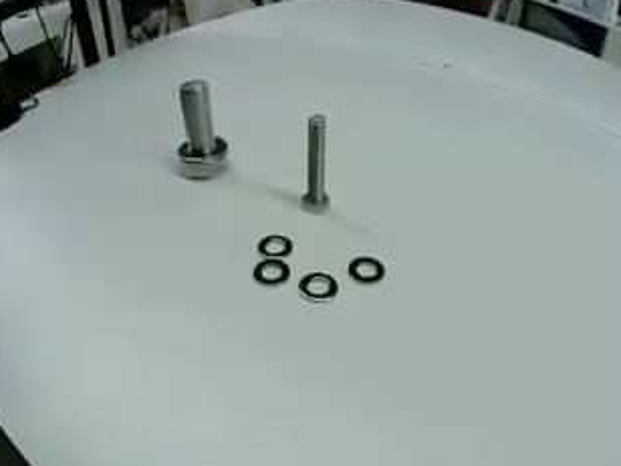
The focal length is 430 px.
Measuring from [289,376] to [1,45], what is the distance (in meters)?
2.267

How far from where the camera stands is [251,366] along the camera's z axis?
0.178m

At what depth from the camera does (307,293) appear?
0.211 m

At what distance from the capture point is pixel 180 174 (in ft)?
0.985

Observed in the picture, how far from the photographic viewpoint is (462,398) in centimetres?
16.6

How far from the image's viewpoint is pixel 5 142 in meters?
0.393

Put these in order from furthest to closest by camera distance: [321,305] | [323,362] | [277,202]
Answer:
[277,202] → [321,305] → [323,362]

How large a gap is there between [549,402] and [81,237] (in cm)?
28.4

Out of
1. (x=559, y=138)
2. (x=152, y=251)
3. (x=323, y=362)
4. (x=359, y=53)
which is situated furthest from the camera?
(x=359, y=53)

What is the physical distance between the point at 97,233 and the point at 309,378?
6.70 inches

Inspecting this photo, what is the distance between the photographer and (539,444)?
147 mm

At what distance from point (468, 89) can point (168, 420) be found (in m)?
0.459

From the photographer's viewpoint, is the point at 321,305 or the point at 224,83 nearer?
the point at 321,305

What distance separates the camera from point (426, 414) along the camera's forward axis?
0.160 metres

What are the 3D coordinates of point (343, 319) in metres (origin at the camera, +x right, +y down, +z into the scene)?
(0.016, 0.041, 0.199)

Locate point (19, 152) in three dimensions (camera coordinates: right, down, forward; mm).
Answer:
(-297, -99, 364)

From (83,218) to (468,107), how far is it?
1.213 feet

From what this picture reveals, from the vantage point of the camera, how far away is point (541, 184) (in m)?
0.304

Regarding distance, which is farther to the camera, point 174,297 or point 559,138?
point 559,138

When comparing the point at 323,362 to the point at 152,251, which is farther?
the point at 152,251

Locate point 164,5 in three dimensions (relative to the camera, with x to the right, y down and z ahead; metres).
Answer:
(-0.775, -1.329, 2.065)

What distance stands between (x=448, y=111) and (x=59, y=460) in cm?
41.6

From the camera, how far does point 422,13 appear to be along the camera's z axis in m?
0.863
